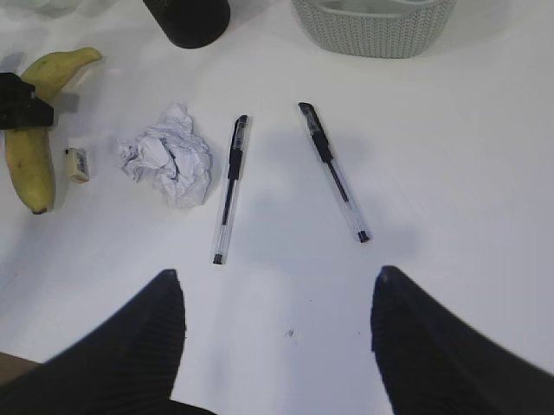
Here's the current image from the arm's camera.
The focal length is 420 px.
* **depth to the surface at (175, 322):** 11 cm
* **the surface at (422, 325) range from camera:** 9 cm
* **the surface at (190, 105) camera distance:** 46 cm
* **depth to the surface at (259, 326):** 37 cm
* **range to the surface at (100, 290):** 41 cm
